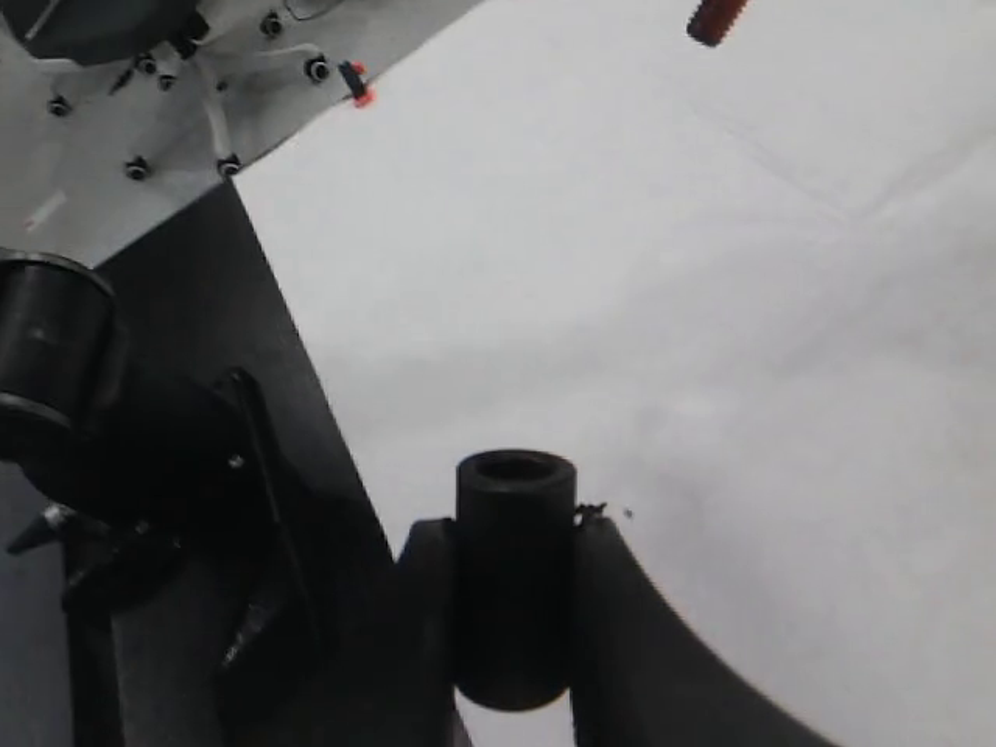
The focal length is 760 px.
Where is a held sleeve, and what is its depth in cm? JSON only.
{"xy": [514, 578], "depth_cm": 10.4}
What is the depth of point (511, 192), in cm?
53.2
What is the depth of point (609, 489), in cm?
39.1
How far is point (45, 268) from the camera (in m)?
0.403
